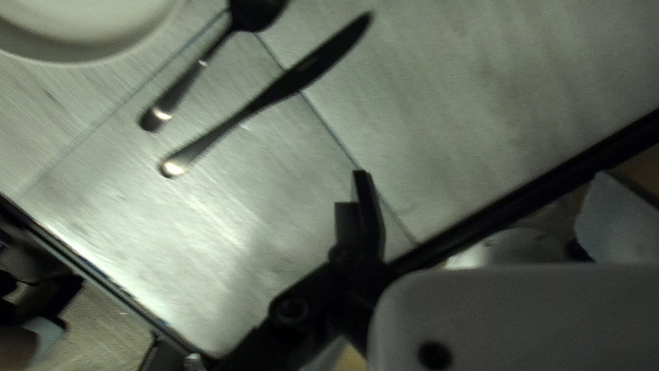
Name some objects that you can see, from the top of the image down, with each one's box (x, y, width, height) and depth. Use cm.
1. white plate: [0, 0, 184, 63], 30.4 cm
2. silver metal knife: [159, 12, 212, 166], 32.2 cm

